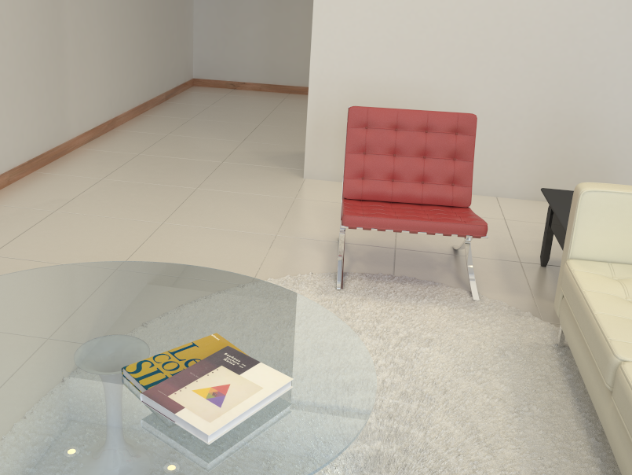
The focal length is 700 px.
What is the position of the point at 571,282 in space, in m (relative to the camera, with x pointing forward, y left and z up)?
(2.76, -0.99, -0.17)

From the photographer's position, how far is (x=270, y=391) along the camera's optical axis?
74.3 inches

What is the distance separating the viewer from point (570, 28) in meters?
4.58

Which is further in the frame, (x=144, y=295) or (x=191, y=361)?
(x=144, y=295)

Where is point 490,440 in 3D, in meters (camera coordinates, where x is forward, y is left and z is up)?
(2.49, -0.60, -0.69)

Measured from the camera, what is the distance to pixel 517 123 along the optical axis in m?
4.85

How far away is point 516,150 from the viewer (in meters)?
4.92

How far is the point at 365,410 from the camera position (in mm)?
1925

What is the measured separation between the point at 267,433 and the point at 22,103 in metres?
3.75

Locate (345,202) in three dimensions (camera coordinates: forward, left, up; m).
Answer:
(3.72, -0.15, 0.19)

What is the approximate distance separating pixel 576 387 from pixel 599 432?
0.93 feet

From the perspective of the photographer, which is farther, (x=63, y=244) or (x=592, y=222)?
(x=63, y=244)

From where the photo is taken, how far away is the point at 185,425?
5.76ft

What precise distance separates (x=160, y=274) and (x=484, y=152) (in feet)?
9.94

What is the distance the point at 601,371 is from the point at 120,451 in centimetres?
152

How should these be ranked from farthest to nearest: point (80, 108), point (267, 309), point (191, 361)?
1. point (80, 108)
2. point (267, 309)
3. point (191, 361)

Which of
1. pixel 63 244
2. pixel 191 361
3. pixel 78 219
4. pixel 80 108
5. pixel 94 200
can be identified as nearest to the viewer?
pixel 191 361

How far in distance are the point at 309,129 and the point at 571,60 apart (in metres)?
1.85

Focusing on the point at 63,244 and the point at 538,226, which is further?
the point at 538,226

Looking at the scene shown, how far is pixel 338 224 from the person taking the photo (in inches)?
171

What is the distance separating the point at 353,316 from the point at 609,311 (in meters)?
1.14

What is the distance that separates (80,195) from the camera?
4555 millimetres

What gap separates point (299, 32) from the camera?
8.15 metres
